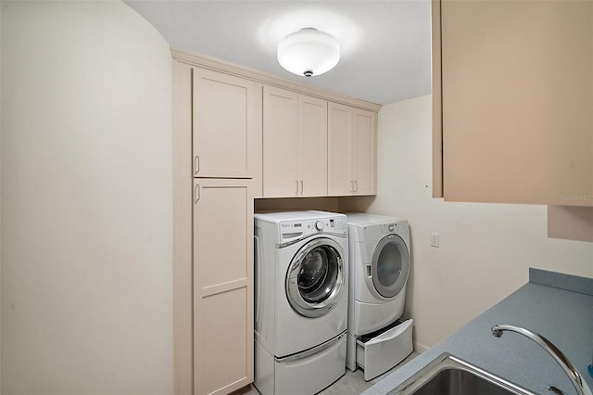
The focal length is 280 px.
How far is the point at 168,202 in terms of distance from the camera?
62.5 inches

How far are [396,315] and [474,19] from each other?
8.30ft

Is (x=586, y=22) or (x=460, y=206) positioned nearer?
(x=586, y=22)

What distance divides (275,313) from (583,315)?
160cm

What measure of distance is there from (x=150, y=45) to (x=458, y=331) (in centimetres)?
194

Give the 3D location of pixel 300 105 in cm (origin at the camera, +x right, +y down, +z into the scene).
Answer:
(3, -76, 235)

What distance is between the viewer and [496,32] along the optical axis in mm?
517

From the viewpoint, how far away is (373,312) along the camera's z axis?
2.38m

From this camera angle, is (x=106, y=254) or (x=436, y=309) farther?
(x=436, y=309)

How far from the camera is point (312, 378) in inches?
81.7

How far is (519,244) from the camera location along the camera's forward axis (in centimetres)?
210

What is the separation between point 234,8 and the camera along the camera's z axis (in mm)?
1332

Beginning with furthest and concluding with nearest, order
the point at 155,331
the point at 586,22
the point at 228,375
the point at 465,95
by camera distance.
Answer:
the point at 228,375
the point at 155,331
the point at 465,95
the point at 586,22

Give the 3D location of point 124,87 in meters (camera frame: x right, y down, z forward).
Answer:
(-0.81, -0.52, 1.34)

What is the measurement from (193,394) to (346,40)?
2385 millimetres

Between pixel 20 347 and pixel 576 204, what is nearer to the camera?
pixel 576 204

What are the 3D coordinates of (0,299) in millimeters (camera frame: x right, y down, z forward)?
(-1091, 374, 1048)

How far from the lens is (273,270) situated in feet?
6.38

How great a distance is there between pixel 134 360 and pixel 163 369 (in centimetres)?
24

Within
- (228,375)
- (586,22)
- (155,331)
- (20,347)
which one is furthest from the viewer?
(228,375)

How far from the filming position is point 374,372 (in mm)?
2240

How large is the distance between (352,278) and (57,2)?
235cm

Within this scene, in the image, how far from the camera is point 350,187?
9.04 ft
